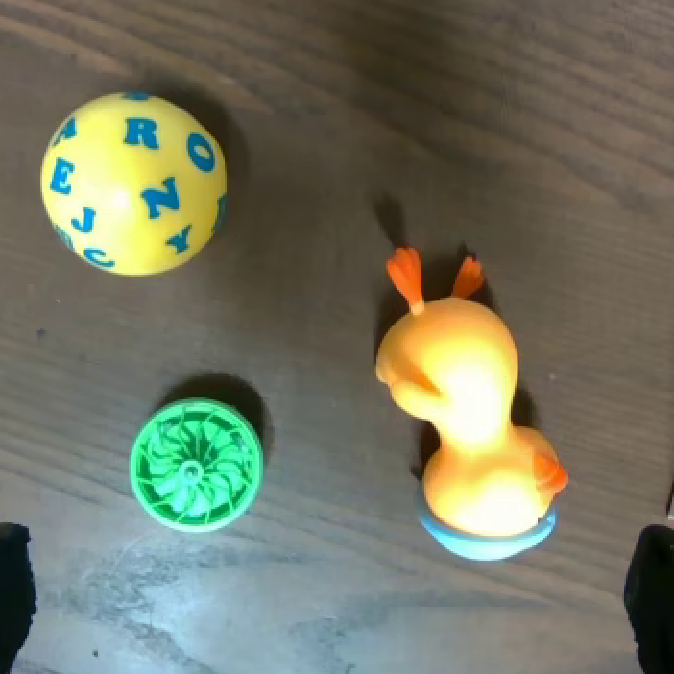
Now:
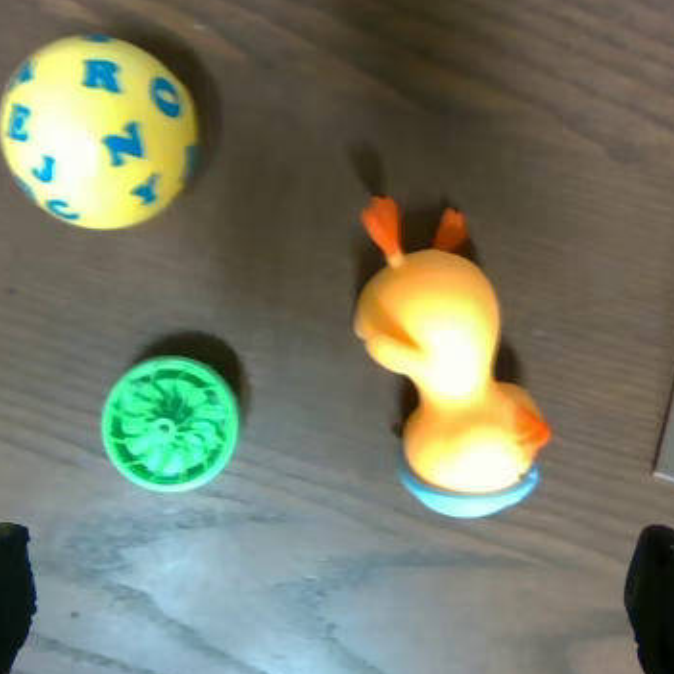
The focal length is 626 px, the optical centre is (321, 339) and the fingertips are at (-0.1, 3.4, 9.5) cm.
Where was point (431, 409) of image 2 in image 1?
[452, 453]
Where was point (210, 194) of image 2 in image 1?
[235, 241]
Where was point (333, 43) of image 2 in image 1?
[356, 97]
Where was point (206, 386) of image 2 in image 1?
[232, 429]
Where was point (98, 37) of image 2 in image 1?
[139, 95]
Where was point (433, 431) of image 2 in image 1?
[453, 474]
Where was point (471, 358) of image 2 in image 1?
[491, 404]
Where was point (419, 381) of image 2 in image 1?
[440, 426]
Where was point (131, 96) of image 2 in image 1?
[169, 152]
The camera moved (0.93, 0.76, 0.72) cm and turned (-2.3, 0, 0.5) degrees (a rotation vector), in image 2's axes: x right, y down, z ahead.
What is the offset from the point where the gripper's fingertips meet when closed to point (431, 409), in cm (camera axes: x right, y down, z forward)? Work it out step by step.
Same point in image 1: (452, 453)
Lens distortion: small
Without the rotation = (452, 453) rotated by (2.3, 0, -0.5) degrees = (452, 426)
Disparity in x = 452 - 431 = 21 px
Pixels from centre = 452 - 321 = 131 px
Depth = (focal length * move right - pixels from centre * move ahead) / disparity = (626 * 0.93 - 131 * 0.72) / 21 = (582.18 - 94.32) / 21 = 487.86 / 21 = 23.2 cm
Right of the camera = (x - centre x) * depth / focal length = (431 - 321) * 23.2 / 626 = 4.1 cm
Down from the camera = (y - centre y) * depth / focal length = (409 - 339) * 23.2 / 626 = 2.6 cm
From the fingertips = (right, down, depth) - fingertips = (4.1, 2.6, 23.2) - (-0.1, 3.4, 9.5) = (4.2, -0.8, 13.7) cm
Between the fingers? no
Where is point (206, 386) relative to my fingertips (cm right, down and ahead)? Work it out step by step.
Same point in image 1: (232, 429)
Lens distortion: small
Without the rotation = (232, 429) rotated by (2.3, 0, -0.5) degrees = (233, 404)
Disparity in x = 233 - 206 = 27 px
Pixels from centre = 233 - 321 = -88 px
Depth = (focal length * move right - pixels from centre * move ahead) / disparity = (626 * 0.93 - (-88) * 0.72) / 27 = (582.18 - (-63.36)) / 27 = 645.54 / 27 = 23.9 cm
Right of the camera = (x - centre x) * depth / focal length = (206 - 321) * 23.9 / 626 = -4.4 cm
Down from the camera = (y - centre y) * depth / focal length = (386 - 339) * 23.9 / 626 = 1.8 cm
From the fingertips = (right, down, depth) - fingertips = (-4.4, 1.8, 23.9) - (-0.1, 3.4, 9.5) = (-4.3, -1.6, 14.4) cm
Between the fingers? no
